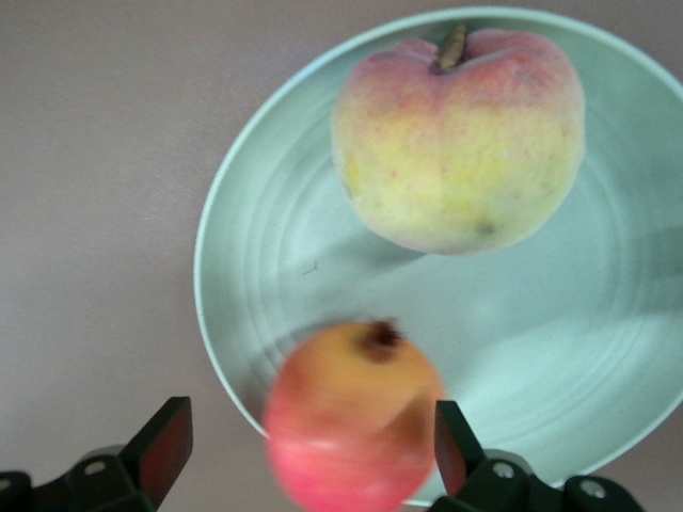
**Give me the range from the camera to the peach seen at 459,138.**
The peach seen at 459,138 lies at roughly 11.7 centimeters from the camera.

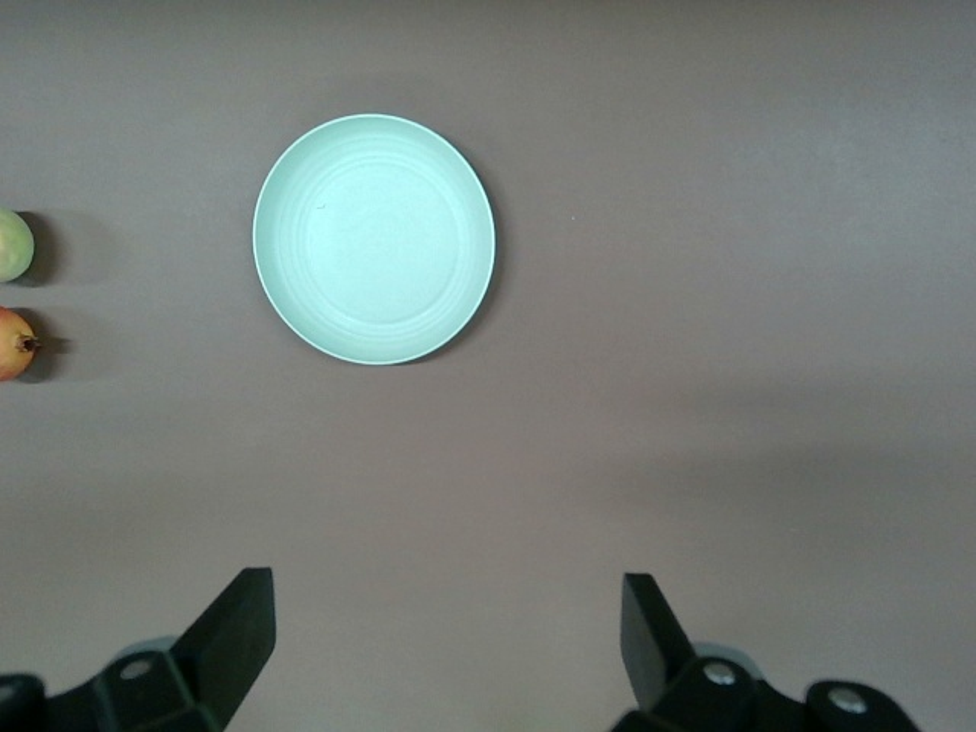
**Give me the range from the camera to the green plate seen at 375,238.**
The green plate seen at 375,238 lies at roughly 56.6 centimeters from the camera.

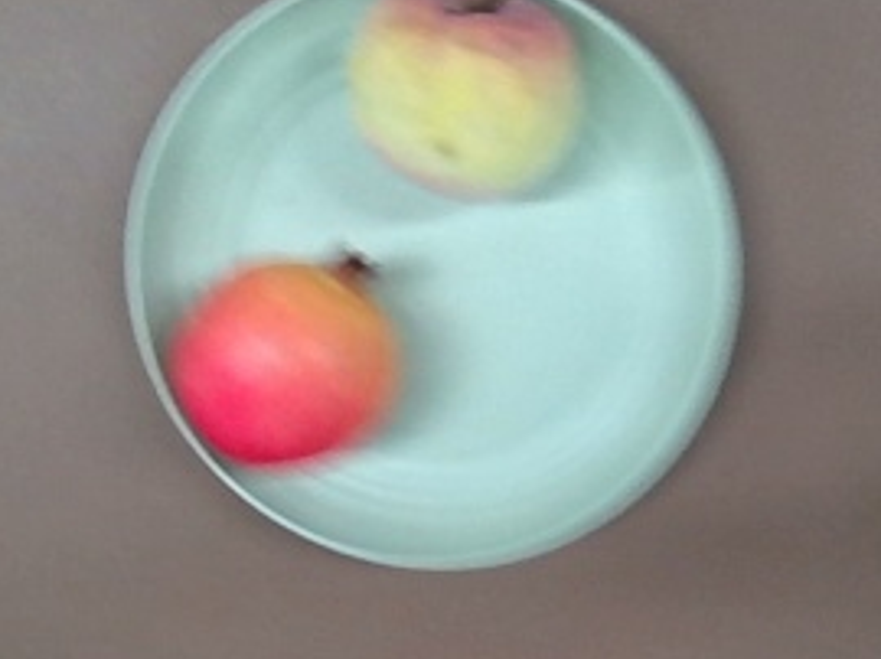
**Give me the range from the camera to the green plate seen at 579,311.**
The green plate seen at 579,311 lies at roughly 49.6 centimeters from the camera.

